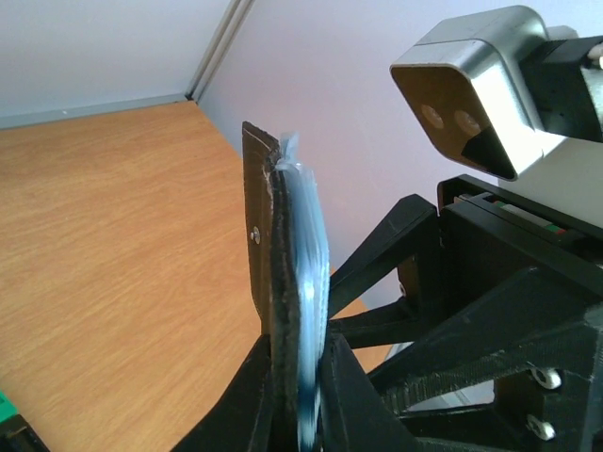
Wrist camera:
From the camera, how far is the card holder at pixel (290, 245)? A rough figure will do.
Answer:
0.08 m from the camera.
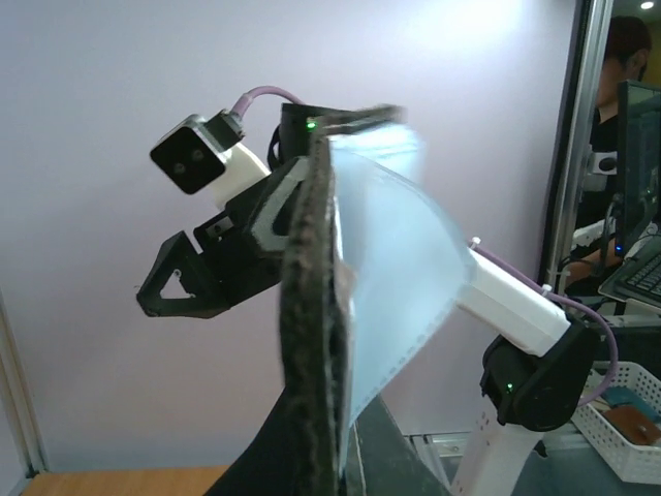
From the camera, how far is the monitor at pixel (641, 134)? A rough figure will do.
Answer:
0.61 m from the camera.
